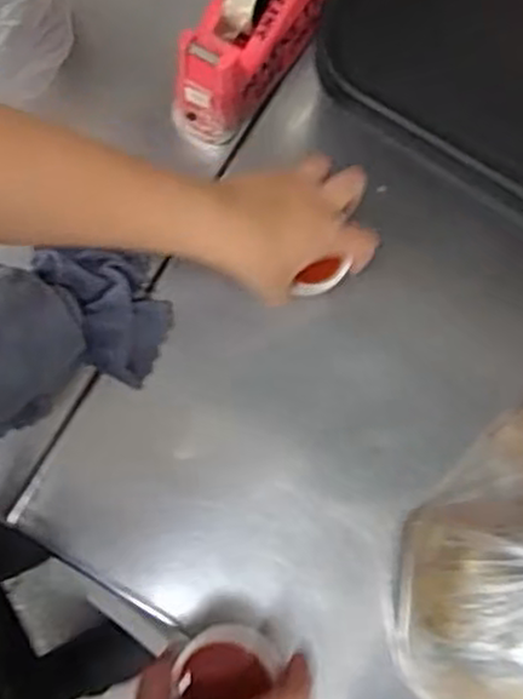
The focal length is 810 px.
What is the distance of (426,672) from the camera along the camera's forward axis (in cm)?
60.5

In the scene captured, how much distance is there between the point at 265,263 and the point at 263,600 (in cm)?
28.2

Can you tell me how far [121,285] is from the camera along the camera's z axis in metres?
0.685

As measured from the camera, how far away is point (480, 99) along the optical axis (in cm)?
75.3

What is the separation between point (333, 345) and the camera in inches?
27.81

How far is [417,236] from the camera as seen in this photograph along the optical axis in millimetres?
730

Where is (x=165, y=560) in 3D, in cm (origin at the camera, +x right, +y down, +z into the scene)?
(-7.9, 17.2, 66.2)

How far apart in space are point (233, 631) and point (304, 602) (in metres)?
0.119

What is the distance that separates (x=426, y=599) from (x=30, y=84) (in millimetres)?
514

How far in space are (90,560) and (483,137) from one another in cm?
50.3

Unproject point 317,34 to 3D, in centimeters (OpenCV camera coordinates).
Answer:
(5.1, -29.4, 76.2)

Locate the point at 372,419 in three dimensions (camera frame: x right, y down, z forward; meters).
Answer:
(0.091, 0.058, 0.688)

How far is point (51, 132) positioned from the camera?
495mm

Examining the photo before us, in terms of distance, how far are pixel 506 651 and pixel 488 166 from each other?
41.0cm

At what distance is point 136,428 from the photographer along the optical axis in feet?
2.239

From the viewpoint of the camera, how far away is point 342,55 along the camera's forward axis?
76.1 cm

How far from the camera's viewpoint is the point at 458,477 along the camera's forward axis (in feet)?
2.139

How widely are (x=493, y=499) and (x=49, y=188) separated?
0.382 m

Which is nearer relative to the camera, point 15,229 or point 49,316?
point 15,229
